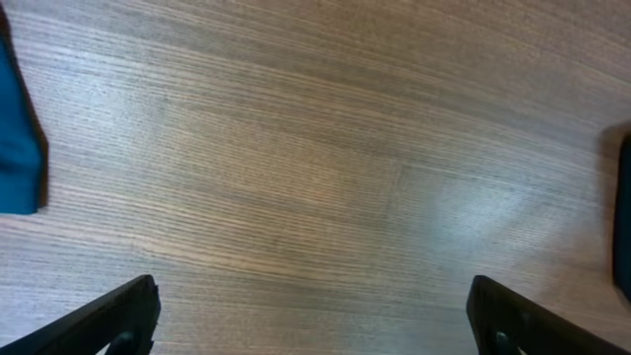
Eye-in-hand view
Is the blue cloth at <21, 153> less than 14 centimeters from the gripper's fingertips?

No.

